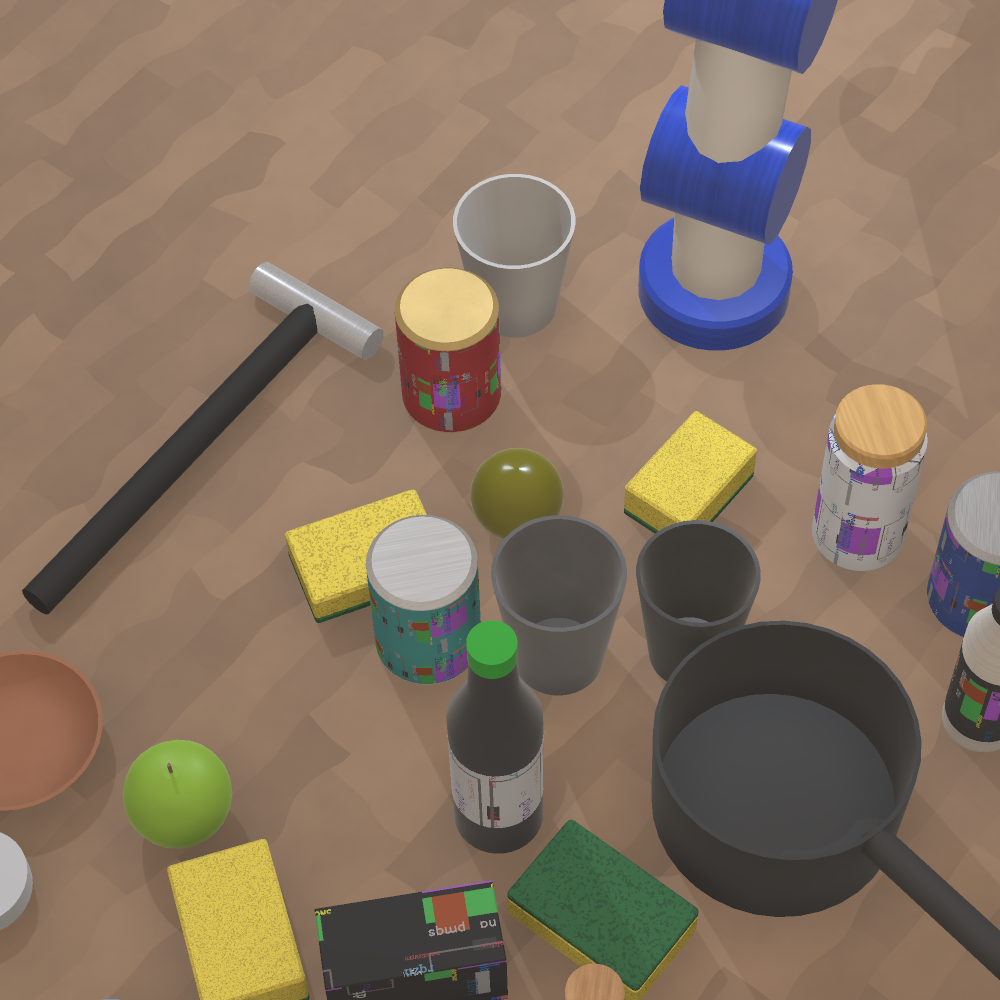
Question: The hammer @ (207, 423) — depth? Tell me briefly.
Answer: Looking through the camera, the hammer @ (207, 423) is about 1.72m away.

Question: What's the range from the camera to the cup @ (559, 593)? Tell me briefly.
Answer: In camera coordinates, the cup @ (559, 593) has a depth of 1.63m.

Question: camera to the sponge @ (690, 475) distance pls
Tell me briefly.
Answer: The distance between the lens and the sponge @ (690, 475) is 1.68m.

